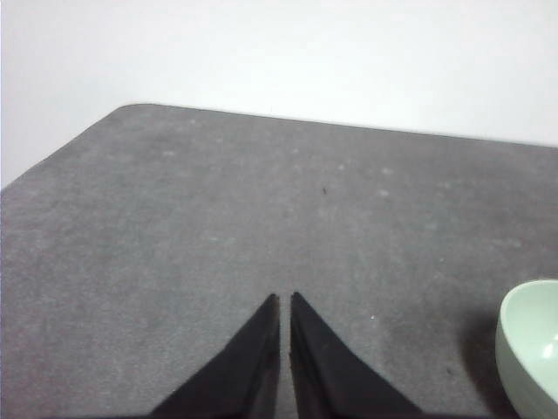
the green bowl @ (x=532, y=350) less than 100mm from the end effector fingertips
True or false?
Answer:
False
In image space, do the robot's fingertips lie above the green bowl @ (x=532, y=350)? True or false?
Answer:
True
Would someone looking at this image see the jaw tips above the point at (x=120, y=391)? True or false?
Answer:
True
